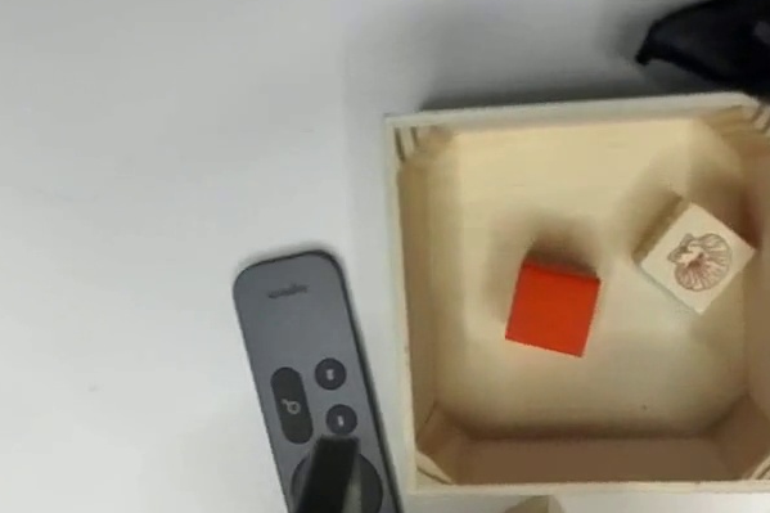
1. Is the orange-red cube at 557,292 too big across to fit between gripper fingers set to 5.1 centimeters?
No.
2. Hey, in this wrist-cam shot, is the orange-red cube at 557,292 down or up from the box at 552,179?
Down.
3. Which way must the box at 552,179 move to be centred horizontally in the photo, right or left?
Left.
